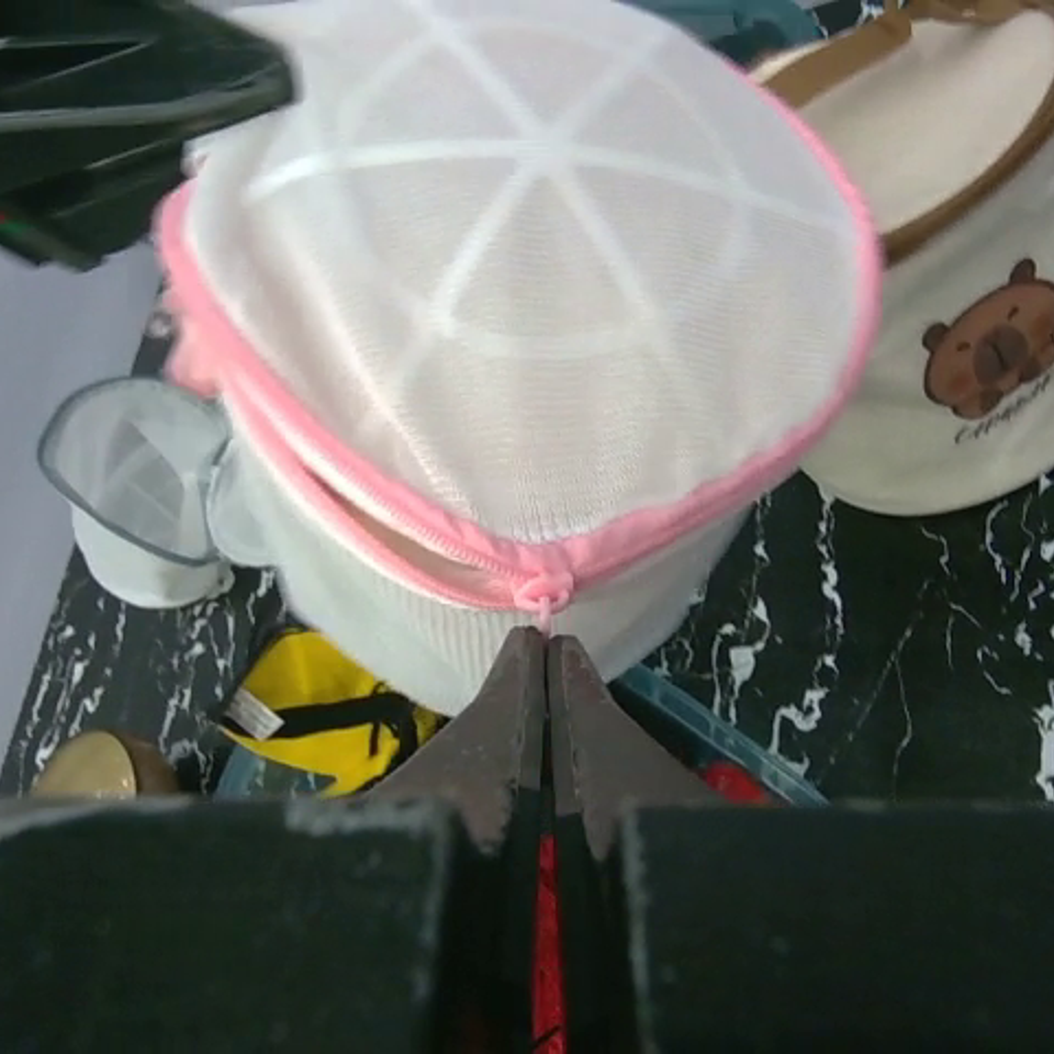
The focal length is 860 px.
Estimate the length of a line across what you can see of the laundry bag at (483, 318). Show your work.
True span: about 13.7 cm
Edges: (235, 133), (744, 512)
Span in pixels = sqrt((744 - 235)^2 + (512 - 133)^2) = 635 px
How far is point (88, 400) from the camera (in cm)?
68.3
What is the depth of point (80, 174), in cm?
20.6
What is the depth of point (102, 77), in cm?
19.7
